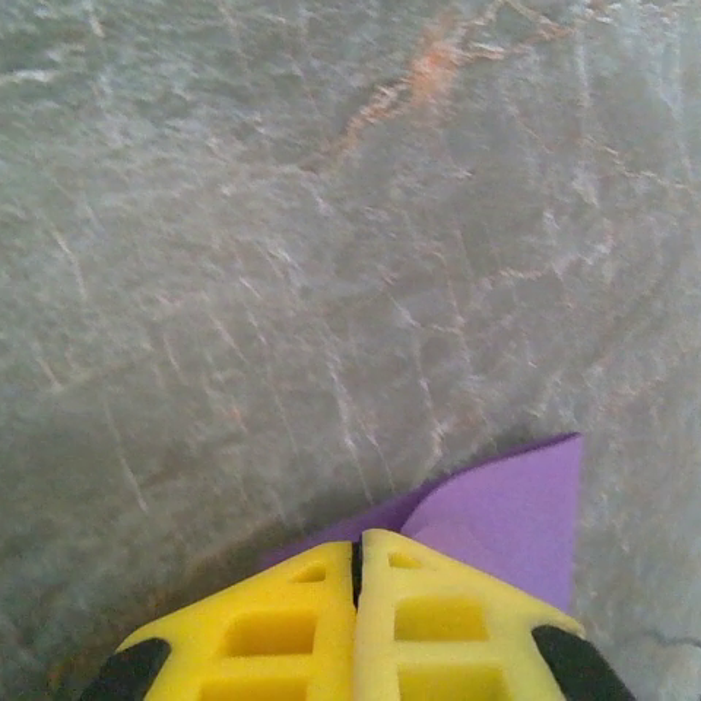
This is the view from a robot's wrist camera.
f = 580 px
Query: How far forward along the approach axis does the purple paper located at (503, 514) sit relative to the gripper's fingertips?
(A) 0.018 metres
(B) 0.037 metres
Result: (B) 0.037 metres
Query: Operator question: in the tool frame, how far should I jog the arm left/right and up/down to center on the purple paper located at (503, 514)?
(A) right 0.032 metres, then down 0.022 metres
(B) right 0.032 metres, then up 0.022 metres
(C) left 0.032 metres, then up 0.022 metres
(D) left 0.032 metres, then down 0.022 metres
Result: (A) right 0.032 metres, then down 0.022 metres
